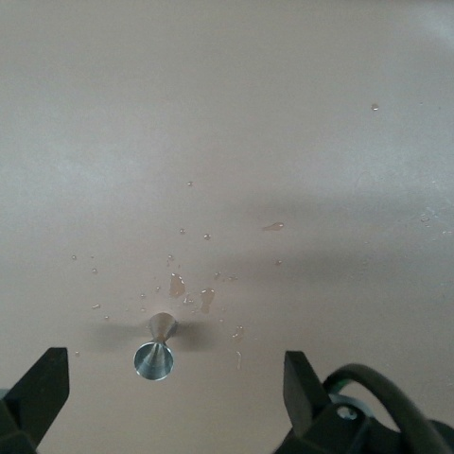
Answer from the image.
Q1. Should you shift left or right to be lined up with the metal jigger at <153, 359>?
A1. left

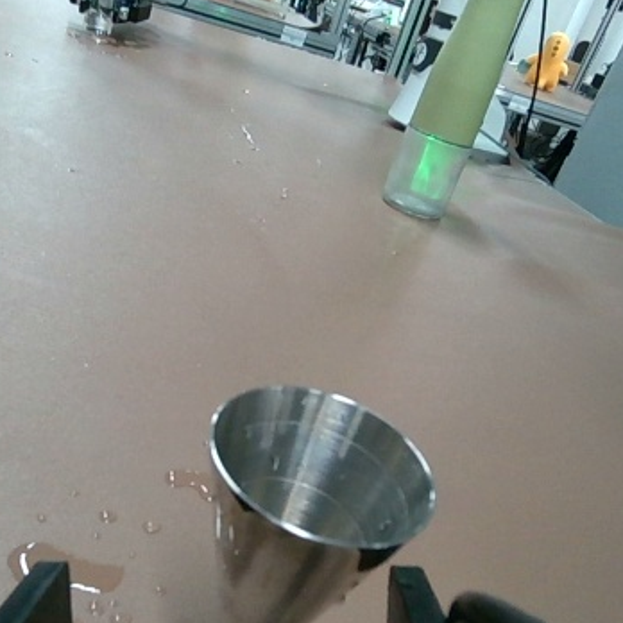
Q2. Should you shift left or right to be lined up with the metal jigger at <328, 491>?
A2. right

